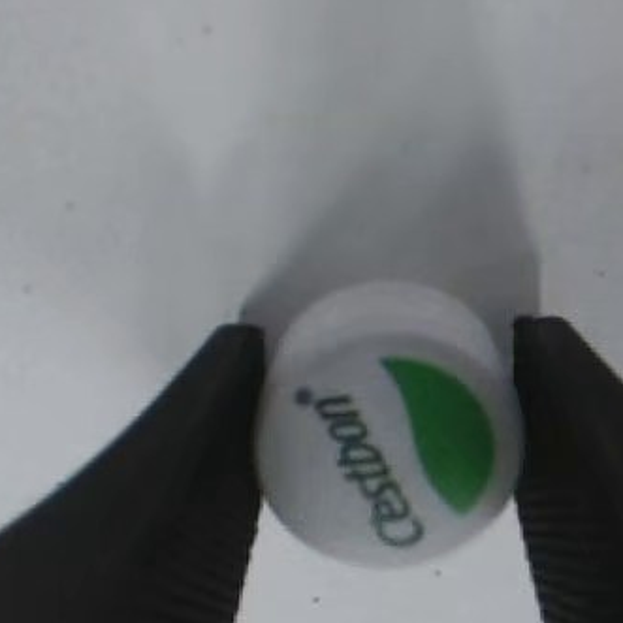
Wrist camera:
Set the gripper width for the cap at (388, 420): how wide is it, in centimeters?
3.0 cm

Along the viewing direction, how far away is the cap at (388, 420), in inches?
4.1 in

